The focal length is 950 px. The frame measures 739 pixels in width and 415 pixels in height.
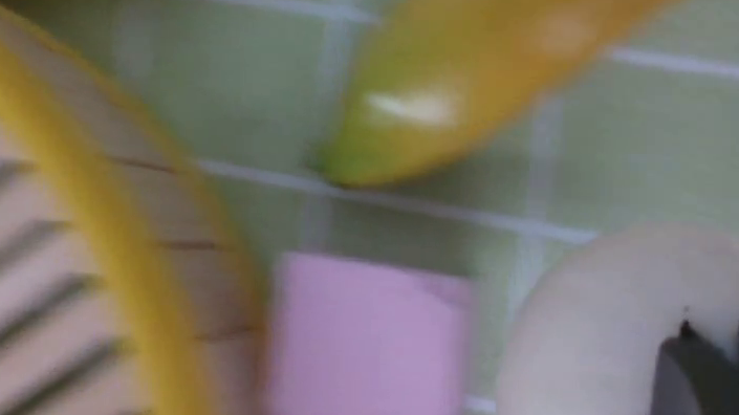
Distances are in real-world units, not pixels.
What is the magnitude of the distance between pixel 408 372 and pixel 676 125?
7.8cm

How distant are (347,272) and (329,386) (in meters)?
0.021

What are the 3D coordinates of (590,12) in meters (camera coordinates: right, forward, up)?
(0.041, 0.175, 0.036)

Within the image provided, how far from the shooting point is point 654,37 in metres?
0.200

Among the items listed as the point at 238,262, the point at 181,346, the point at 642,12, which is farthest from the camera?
the point at 238,262

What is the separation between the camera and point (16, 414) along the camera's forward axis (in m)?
0.196

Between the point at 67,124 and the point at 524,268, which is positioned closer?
the point at 67,124

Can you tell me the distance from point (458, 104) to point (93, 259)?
0.073 meters

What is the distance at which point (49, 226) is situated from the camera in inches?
7.64

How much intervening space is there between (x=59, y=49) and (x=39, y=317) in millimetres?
55

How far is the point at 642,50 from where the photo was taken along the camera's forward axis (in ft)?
0.658

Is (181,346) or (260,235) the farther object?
(260,235)

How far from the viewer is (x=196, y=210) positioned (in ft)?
0.636

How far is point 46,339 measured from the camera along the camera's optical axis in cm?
19.4

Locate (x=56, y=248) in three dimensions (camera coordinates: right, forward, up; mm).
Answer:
(-64, 193, -8)

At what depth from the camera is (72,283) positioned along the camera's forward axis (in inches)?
7.64

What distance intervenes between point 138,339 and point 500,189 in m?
0.088

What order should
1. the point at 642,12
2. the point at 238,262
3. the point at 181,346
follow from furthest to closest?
the point at 238,262 > the point at 642,12 > the point at 181,346

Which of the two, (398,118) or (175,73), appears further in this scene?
(175,73)

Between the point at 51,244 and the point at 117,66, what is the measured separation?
0.162 ft

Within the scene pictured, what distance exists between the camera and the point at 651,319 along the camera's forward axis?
0.375 ft

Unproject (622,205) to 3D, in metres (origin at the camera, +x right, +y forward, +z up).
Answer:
(0.053, 0.201, 0.000)

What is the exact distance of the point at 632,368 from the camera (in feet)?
0.373
